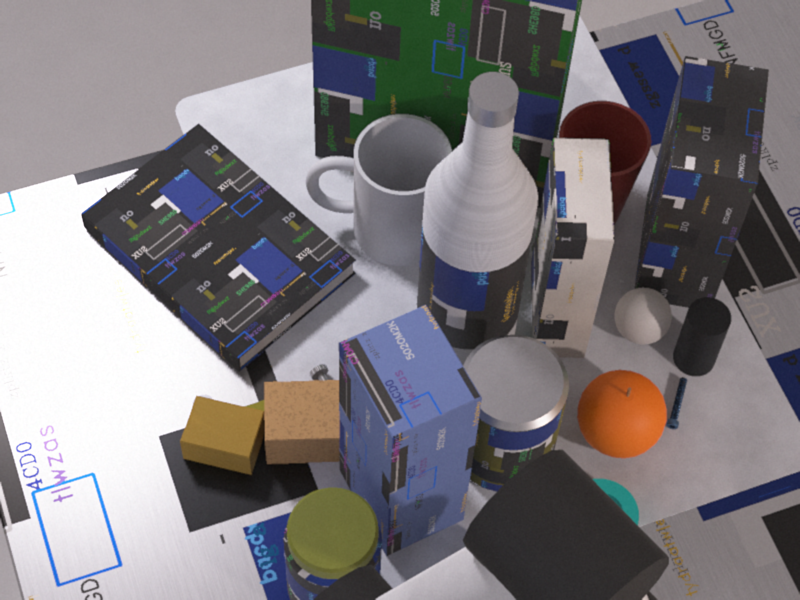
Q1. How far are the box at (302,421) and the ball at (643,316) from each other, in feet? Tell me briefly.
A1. approx 0.9 ft

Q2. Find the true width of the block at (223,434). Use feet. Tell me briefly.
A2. Something like 0.2 ft.

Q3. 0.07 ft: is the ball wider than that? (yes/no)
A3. yes

